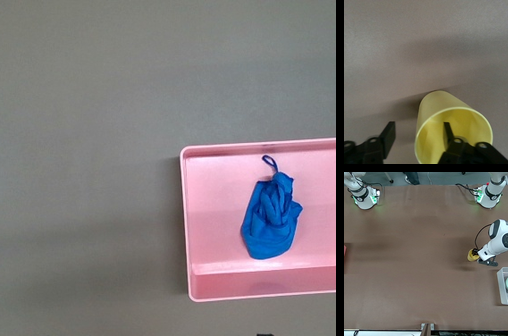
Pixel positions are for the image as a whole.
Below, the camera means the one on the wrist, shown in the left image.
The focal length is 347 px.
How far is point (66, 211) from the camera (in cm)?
61.6
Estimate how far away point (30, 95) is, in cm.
58.3
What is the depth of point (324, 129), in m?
0.592
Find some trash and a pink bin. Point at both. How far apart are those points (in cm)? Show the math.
Trash: at (271, 217), depth: about 56.8 cm
Pink bin: at (282, 284), depth: about 57.5 cm
Offset in the image plane: about 11.4 cm
Depth offset = 57.5 - 56.8 = 0.7 cm
Distance = sqrt(offset in the image plane^2 + depth offset^2) = sqrt(11.4^2 + 0.7^2) = 11.4 cm
